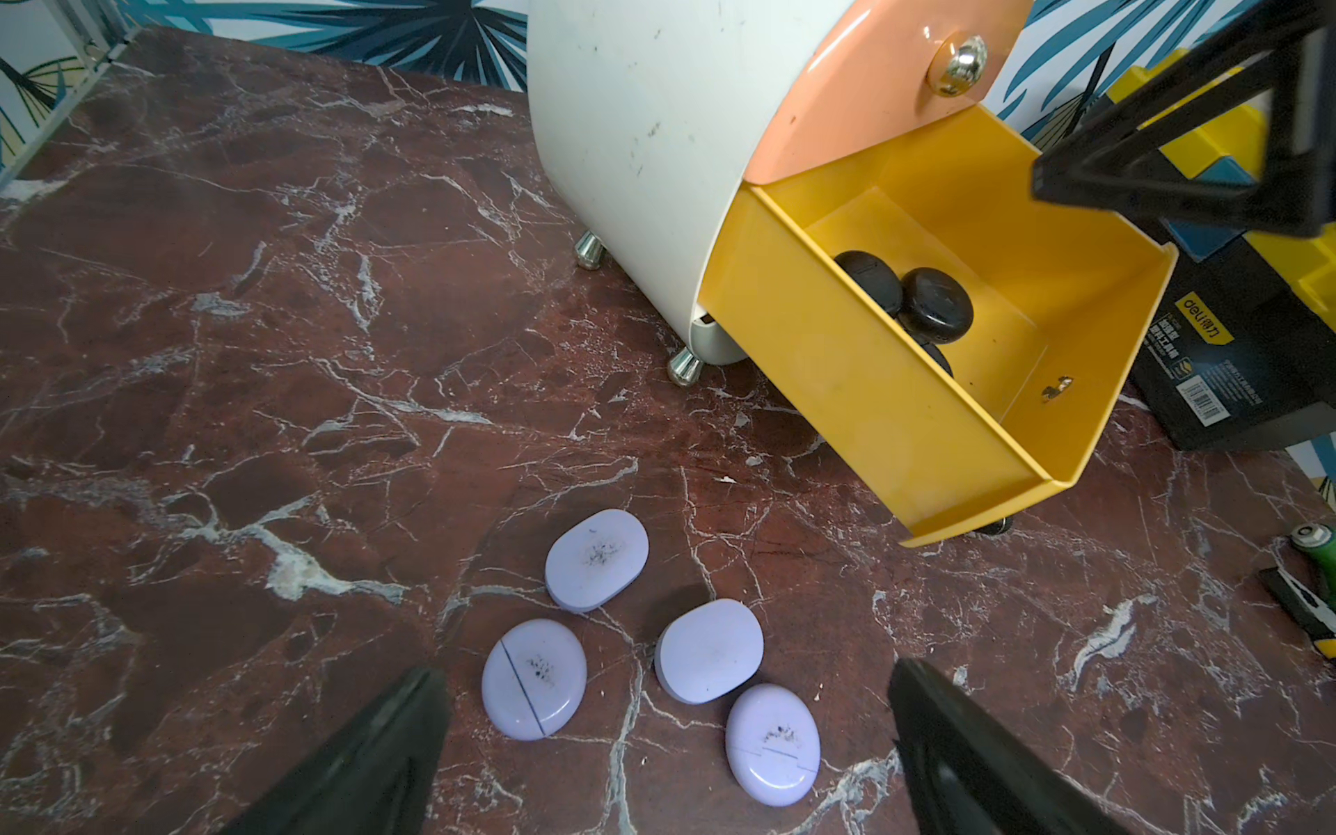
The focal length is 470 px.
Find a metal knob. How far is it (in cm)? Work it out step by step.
Location: (957, 65)
Opposite edges: (937, 52), (980, 78)
Span in the image = √((980 − 937)² + (78 − 52)²) = 50 px
Real span ≈ 2.3 cm
Depth = focal length × real span / span in the image = 470 × 2.3 / 50 = 21.6 cm
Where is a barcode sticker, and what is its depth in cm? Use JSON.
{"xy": [1208, 410], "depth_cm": 42.7}
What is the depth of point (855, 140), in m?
0.210
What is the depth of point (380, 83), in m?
0.442
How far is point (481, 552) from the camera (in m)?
0.267
